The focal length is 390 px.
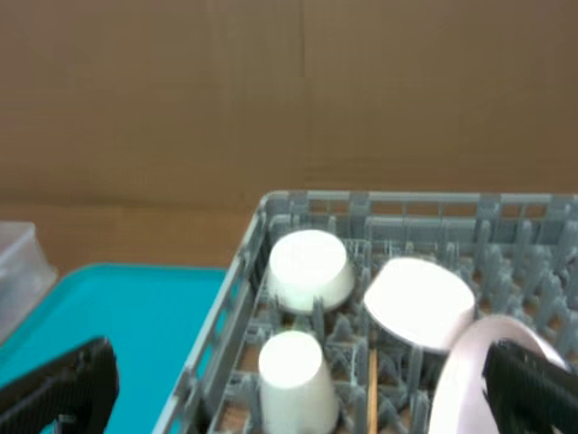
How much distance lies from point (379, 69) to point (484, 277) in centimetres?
33.8

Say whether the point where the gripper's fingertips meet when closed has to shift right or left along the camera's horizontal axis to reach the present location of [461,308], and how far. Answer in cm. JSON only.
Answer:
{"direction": "right", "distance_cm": 16.5}

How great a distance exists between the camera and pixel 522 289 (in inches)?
20.35

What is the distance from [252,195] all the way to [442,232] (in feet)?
1.189

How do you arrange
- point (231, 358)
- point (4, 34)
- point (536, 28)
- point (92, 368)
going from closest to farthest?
point (92, 368)
point (231, 358)
point (536, 28)
point (4, 34)

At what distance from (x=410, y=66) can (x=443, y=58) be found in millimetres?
48

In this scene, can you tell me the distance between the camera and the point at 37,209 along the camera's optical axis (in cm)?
89.6

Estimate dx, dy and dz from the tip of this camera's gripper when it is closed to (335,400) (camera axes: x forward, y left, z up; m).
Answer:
(0.283, -0.042, -0.144)

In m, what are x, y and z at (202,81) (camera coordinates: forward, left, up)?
(0.662, 0.145, 0.229)

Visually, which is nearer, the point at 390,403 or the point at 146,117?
the point at 390,403

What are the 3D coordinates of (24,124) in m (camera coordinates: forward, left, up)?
(0.807, 0.539, 0.188)

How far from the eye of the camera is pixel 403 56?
0.567m

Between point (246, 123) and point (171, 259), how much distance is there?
0.888 feet

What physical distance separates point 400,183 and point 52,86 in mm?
668

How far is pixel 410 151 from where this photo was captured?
0.646 m

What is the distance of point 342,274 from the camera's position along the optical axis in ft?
1.588

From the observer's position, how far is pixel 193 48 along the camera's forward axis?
635 millimetres

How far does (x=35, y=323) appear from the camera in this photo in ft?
1.887

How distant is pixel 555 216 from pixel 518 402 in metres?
0.577

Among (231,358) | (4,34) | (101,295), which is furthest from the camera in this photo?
(4,34)

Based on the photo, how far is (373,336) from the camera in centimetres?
48.4

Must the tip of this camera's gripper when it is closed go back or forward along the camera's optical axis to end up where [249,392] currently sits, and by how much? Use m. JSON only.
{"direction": "forward", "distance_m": 0.276}

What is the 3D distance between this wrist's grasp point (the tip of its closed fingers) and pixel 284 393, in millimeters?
265

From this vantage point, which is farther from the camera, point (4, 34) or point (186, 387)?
point (4, 34)

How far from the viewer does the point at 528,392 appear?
7.7 centimetres

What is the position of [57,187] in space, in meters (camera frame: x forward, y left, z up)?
(0.884, 0.517, 0.066)

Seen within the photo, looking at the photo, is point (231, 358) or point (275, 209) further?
point (275, 209)
